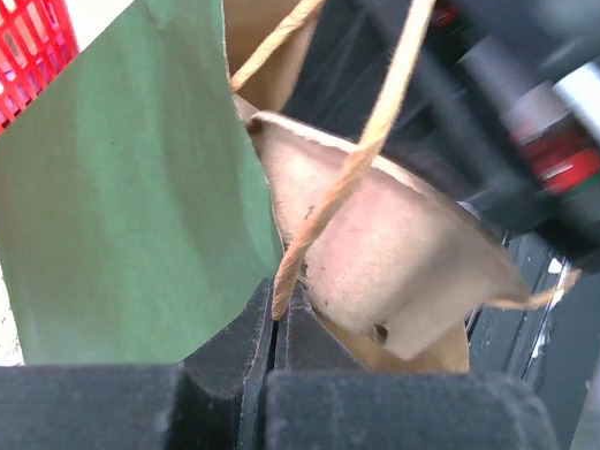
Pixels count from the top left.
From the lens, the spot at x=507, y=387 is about 3 centimeters away.
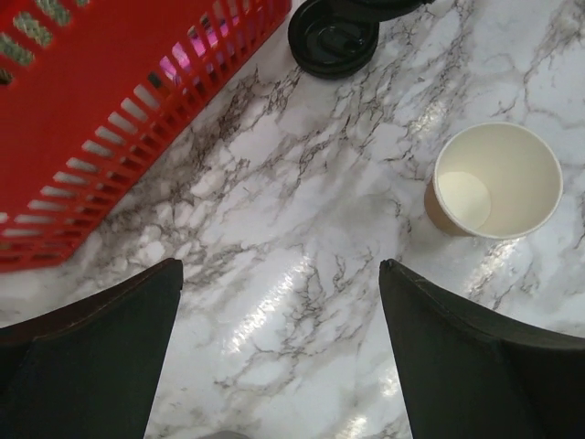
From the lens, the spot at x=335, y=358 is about 34 centimeters away.
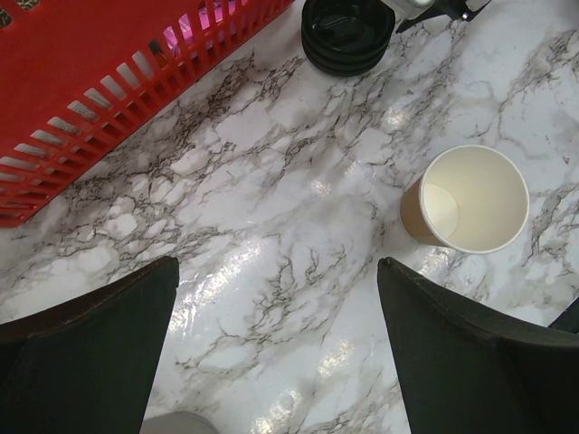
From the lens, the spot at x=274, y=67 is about 38 centimeters away.
